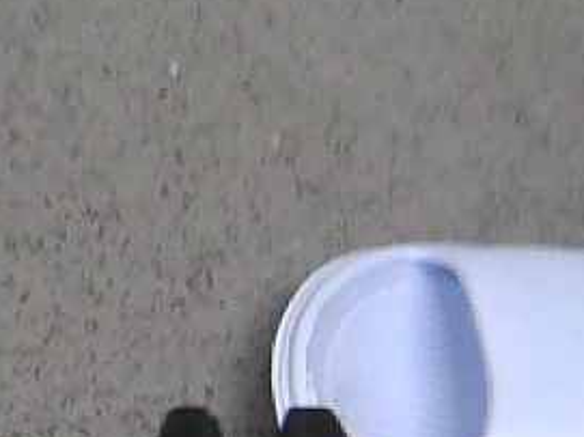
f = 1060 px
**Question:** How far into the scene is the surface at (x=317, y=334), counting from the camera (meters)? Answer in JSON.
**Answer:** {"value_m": 0.265}

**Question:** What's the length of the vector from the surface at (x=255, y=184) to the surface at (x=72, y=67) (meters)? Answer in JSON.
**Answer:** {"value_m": 0.071}

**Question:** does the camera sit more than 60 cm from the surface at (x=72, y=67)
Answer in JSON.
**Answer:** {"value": false}

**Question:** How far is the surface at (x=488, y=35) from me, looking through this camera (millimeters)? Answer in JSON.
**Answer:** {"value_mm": 411}

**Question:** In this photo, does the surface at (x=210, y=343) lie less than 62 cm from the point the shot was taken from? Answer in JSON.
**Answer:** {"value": true}

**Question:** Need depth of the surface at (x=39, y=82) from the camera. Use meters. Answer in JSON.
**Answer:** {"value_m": 0.333}

